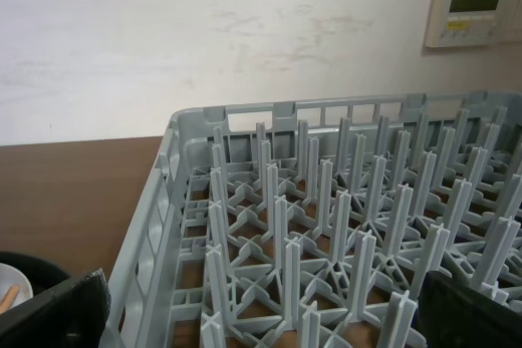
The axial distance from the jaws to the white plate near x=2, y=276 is 6.1 inches.
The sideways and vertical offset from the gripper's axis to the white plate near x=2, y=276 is 9.5 inches left and 5.7 inches down.
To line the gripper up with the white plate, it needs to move 9.5 inches left.
